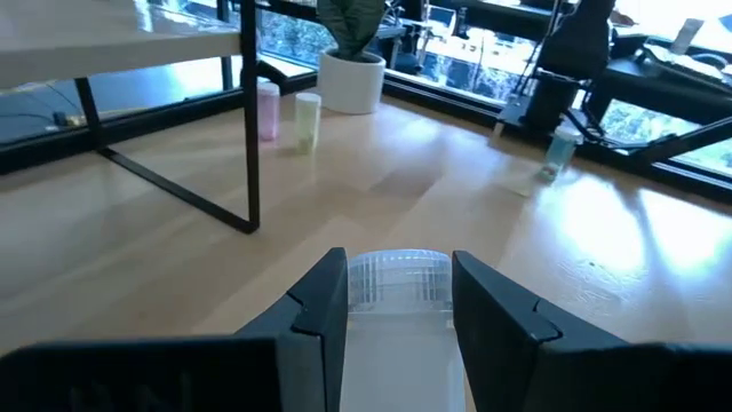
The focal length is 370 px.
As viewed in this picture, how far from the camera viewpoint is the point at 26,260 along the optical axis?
23.7cm

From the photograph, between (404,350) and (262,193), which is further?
(262,193)

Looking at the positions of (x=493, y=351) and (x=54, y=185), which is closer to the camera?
(x=493, y=351)

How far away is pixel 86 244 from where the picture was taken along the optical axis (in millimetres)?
256

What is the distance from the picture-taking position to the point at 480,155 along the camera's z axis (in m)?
0.50

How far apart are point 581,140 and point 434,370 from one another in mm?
536

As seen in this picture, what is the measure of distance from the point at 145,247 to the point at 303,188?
0.14m

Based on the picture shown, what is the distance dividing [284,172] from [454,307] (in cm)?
30.8

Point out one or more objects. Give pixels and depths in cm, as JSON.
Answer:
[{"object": "white medicine bottle", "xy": [398, 285], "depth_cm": 9.5}]

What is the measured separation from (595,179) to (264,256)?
1.440 feet

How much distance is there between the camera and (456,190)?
1.317ft

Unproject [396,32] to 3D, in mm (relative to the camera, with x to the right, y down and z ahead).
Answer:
(142, -939, 1957)

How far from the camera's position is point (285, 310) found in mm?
71

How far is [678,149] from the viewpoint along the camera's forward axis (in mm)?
482

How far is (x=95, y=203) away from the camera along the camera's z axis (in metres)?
0.29

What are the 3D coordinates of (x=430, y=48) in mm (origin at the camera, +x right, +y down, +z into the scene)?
(466, -1227, 2813)

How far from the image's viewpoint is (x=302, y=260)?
0.28m

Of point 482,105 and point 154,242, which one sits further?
point 482,105
